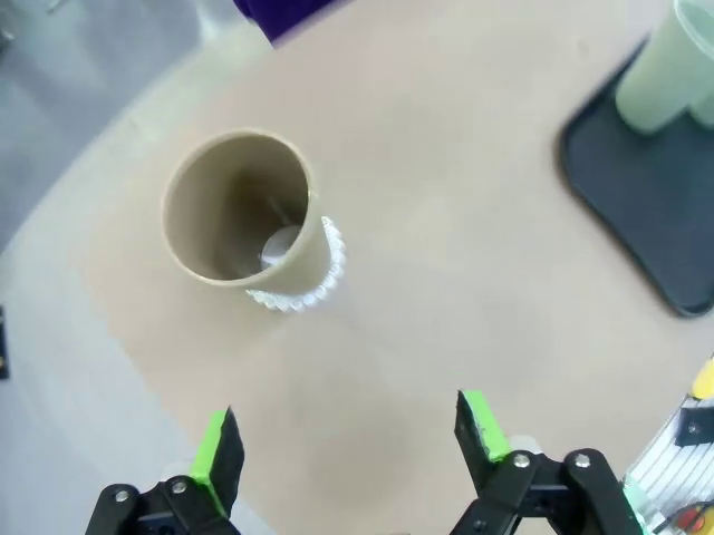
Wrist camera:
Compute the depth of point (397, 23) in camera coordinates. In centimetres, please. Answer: The depth of point (397, 23) is 39.3 centimetres.
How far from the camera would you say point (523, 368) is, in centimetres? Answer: Seen from the camera, point (523, 368) lies at a depth of 33.0 centimetres.
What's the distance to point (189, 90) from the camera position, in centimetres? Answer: The range from the camera to point (189, 90) is 147.3 centimetres.
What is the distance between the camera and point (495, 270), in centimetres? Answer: Along the camera's viewing axis, point (495, 270) is 34.4 centimetres out.
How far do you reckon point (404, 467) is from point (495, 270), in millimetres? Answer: The straight-line distance between point (404, 467) and point (495, 270) is 191 millimetres.
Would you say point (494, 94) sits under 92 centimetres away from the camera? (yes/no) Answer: yes
